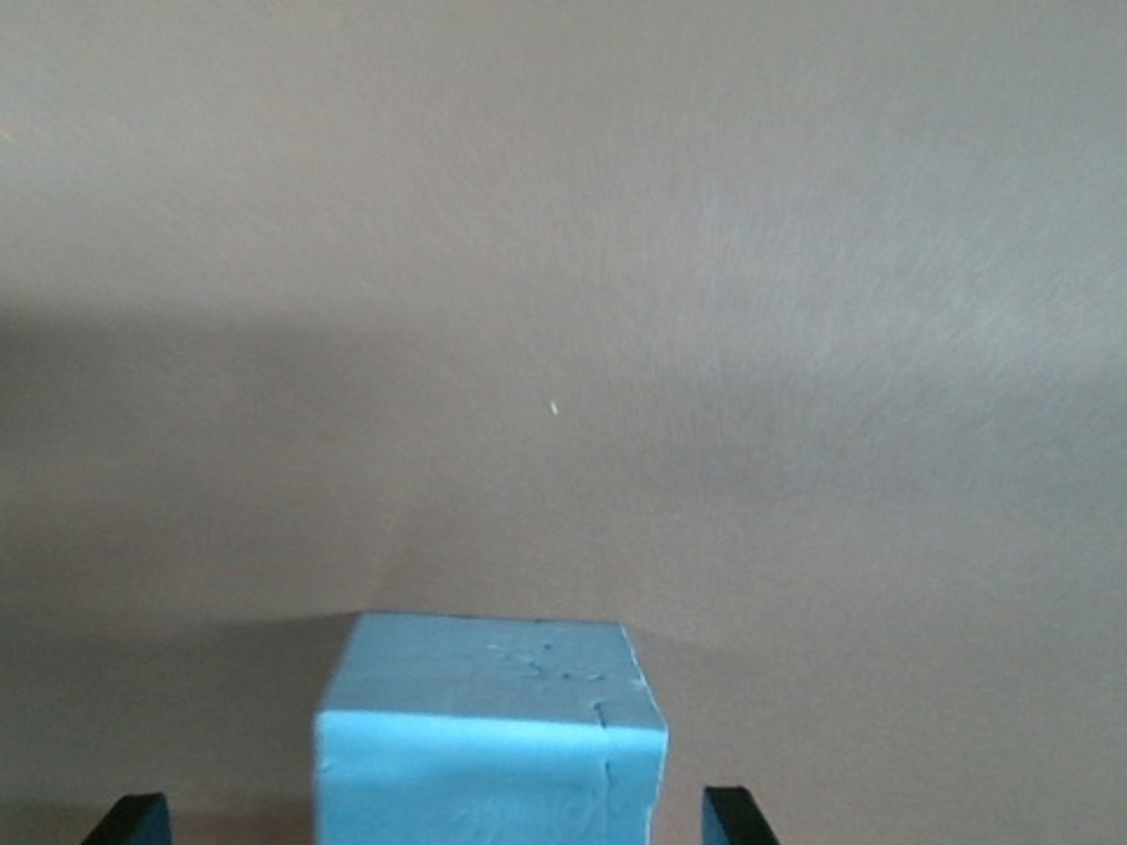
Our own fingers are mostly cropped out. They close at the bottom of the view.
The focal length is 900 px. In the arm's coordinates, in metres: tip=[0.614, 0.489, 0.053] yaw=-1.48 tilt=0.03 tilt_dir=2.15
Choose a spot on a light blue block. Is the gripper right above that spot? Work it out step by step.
Light blue block: pixel (487, 748)
Where the gripper would land: (437, 806)
Offset right in the image ≈ 0.009 m
Offset up in the image ≈ 0.015 m
Image right, in the arm's axes = (cos(yaw), sin(yaw)) = (cos(-1.48), sin(-1.48)) = (0.091, -0.996)
Image up, in the arm's axes = (-sin(yaw), cos(yaw)) = (0.996, 0.091)
Move = offset right × image right + offset up × image up = 0.009 × (0.091, -0.996) + 0.015 × (0.996, 0.091) = (0.016, -0.008) m
Goal = tip + move = (0.614, 0.489) + (0.016, -0.008) = (0.630, 0.481) m
Distance to move = √(0.016² + (-0.008)²) = 0.018 m
Lined up (within 0.02 m)? 0.018 < 0.02, so yes
